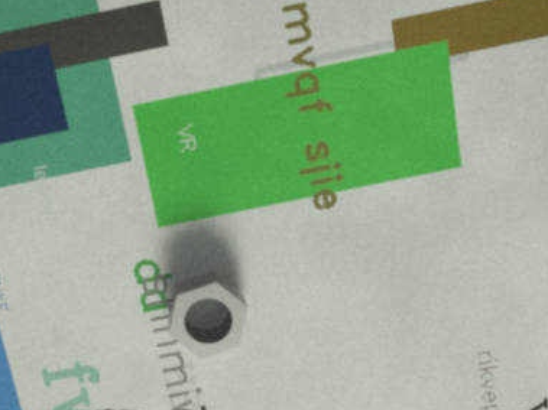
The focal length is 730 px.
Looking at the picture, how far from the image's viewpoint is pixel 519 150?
20.7cm

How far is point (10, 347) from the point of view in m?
0.197

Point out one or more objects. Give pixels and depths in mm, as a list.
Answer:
- nut (214, 335): 200 mm

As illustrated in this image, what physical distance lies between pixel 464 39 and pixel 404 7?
0.018m

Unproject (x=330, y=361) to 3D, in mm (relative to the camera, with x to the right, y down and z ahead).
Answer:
(16, 45, 212)

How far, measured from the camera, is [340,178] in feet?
0.660

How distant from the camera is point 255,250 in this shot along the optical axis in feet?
0.662

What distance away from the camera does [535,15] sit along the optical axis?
200 mm

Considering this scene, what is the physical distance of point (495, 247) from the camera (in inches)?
8.35

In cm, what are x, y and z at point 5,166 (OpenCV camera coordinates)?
(-7.1, -1.0, 18.6)

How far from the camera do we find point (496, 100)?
20.3 centimetres

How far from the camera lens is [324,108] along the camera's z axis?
0.196 meters
